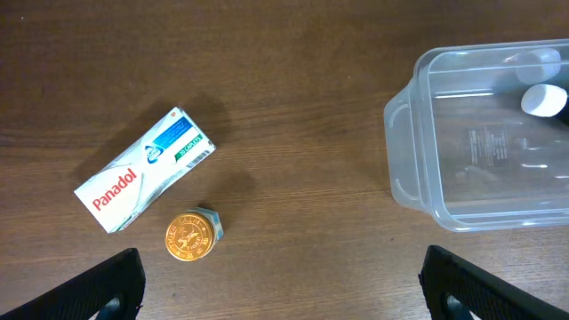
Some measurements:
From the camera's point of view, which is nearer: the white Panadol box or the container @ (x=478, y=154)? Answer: the white Panadol box
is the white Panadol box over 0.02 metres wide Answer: yes
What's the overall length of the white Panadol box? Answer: 0.120 metres
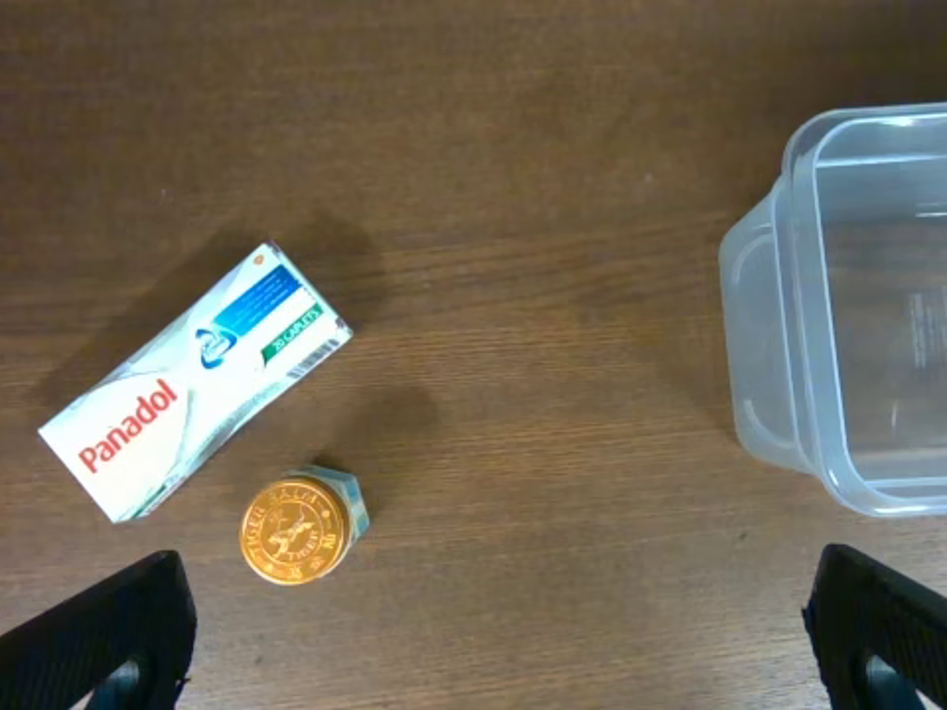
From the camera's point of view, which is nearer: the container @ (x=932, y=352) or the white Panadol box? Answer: the white Panadol box
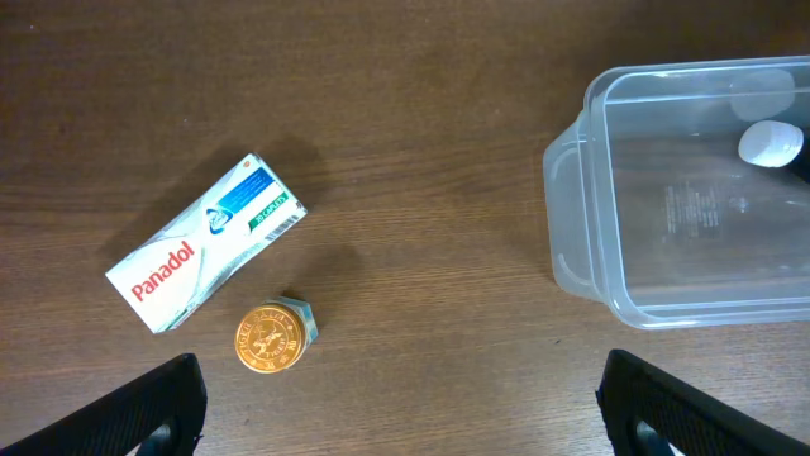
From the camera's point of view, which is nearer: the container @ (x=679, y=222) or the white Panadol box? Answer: the white Panadol box
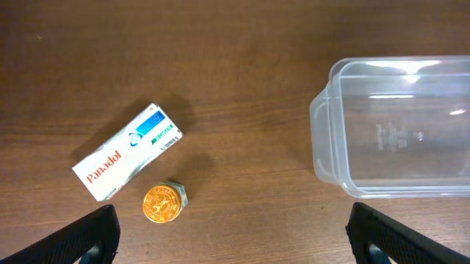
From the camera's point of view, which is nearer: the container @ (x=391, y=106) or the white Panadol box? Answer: the white Panadol box
